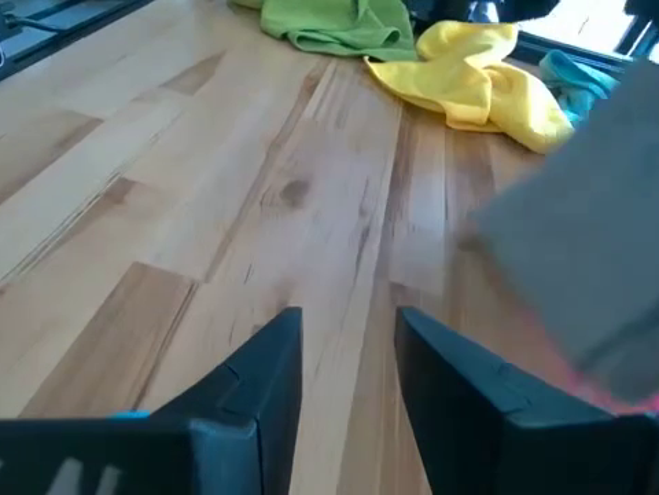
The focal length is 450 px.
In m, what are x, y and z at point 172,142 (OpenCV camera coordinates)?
(-0.119, -0.079, 0.331)

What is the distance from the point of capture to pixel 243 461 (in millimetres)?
49

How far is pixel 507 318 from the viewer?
27.7cm

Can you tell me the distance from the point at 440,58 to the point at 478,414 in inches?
20.35

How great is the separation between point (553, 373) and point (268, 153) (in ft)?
0.804

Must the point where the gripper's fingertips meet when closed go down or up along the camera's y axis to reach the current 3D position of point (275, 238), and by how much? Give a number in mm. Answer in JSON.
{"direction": "up", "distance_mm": 24}

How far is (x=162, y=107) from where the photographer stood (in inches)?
14.27

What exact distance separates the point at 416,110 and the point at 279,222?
0.811ft

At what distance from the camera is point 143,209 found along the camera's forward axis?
272mm

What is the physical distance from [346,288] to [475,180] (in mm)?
186

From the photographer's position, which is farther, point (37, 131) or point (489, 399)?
point (37, 131)

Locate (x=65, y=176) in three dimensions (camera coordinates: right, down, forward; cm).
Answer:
(-17.0, -4.5, 27.7)

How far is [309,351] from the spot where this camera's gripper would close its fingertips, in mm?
123

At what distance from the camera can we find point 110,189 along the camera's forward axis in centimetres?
27.9

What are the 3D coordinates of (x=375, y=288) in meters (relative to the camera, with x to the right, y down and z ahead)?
(0.027, 0.024, 0.270)

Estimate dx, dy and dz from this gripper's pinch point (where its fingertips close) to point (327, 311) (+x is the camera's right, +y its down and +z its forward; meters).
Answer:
(-0.007, 0.017, 0.139)

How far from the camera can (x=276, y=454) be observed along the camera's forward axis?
6.9 cm

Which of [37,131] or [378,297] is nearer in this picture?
[378,297]

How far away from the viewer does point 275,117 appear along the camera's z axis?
39.1 cm

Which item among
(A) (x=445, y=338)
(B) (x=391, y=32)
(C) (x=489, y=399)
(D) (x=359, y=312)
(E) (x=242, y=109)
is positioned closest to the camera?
(C) (x=489, y=399)

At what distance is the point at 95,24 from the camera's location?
1.467 feet

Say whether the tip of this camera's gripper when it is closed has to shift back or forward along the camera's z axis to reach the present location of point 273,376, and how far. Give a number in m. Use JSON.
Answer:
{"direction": "back", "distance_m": 0.040}

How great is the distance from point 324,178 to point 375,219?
0.177 ft

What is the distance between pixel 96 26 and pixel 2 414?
41.7cm

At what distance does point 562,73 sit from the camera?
0.542 meters

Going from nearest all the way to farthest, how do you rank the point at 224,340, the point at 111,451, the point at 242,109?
the point at 111,451 → the point at 224,340 → the point at 242,109

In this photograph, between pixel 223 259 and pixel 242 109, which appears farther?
pixel 242 109
